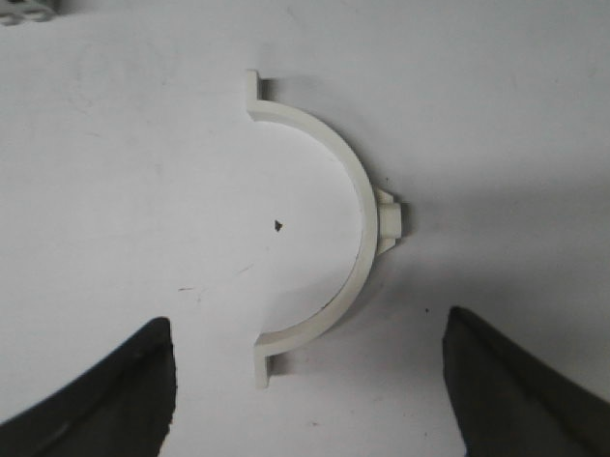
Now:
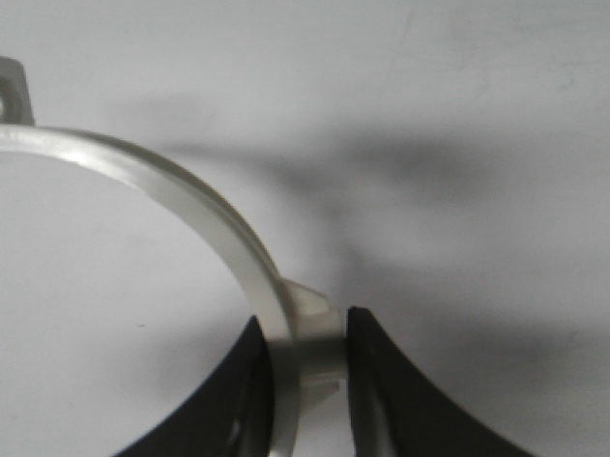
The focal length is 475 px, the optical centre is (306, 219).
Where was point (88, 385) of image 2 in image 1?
out of view
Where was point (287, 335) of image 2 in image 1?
moved
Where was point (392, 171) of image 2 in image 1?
out of view
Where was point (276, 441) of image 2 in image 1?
on the gripper
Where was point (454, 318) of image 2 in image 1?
out of view
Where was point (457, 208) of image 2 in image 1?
out of view
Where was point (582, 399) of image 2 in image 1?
out of view
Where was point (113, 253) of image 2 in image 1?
out of view
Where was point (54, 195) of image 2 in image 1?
out of view
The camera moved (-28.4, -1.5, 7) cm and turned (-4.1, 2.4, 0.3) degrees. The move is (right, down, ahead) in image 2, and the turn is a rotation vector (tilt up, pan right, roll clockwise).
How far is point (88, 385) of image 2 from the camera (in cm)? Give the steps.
Match in image 1: out of view, so can't triangulate
Estimated depth ≈ 17.6 cm
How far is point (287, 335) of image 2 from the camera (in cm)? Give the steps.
Match in image 1: it moved, so can't triangulate
Estimated depth ≈ 9.7 cm
